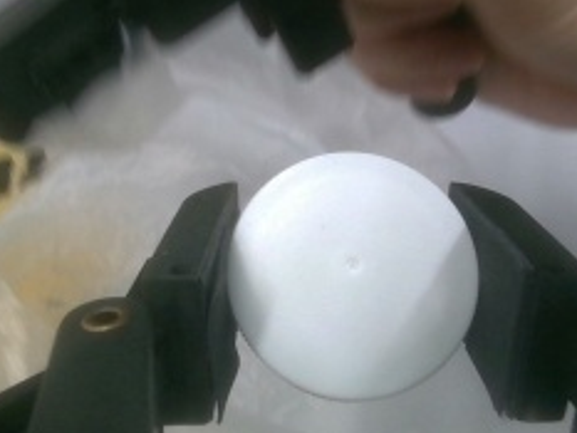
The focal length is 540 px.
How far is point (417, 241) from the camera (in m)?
0.075
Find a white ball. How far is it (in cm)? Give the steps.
Location: (352, 248)
Endpoints: (231, 277), (476, 277)
Span in the image = 476 - 231 = 245 px
Real span ≈ 3.5 cm
Distance = focal length · real span / span in the image = 540 · 3.5 / 245 = 7.7 cm
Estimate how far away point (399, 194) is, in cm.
7.7
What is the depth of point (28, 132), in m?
0.119
